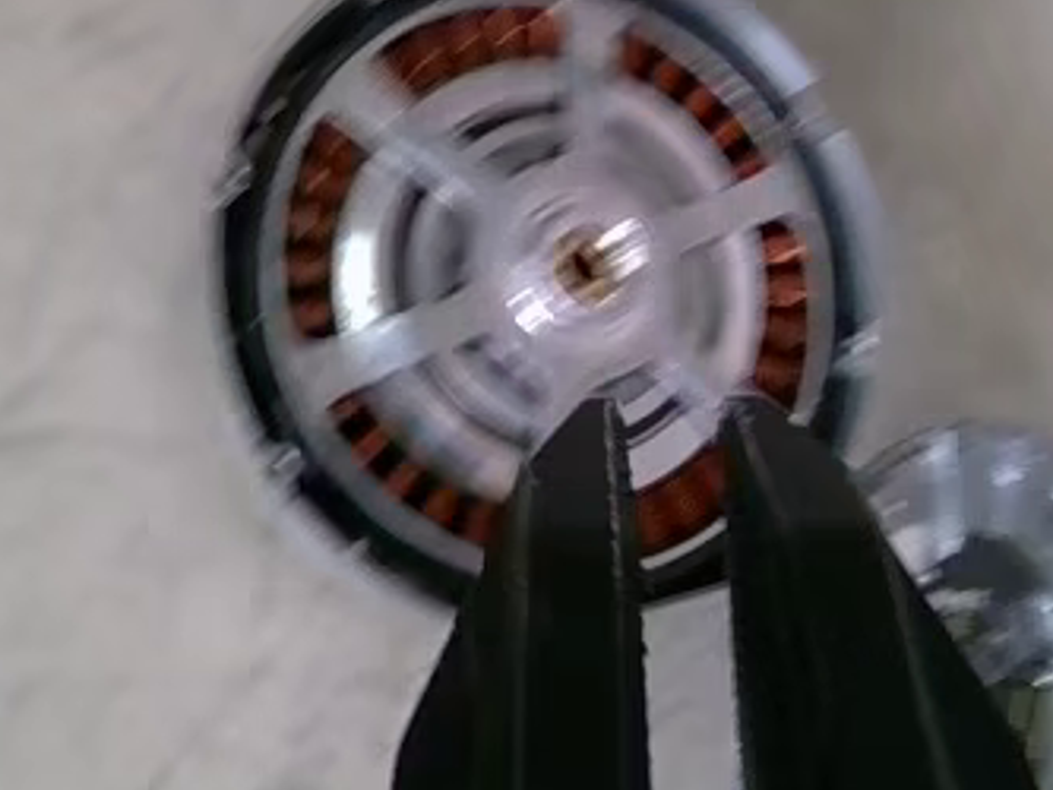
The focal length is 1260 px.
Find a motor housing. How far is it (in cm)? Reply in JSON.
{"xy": [548, 267], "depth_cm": 15.5}
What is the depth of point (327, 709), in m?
0.15
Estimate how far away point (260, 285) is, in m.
0.15
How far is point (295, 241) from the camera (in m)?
0.15
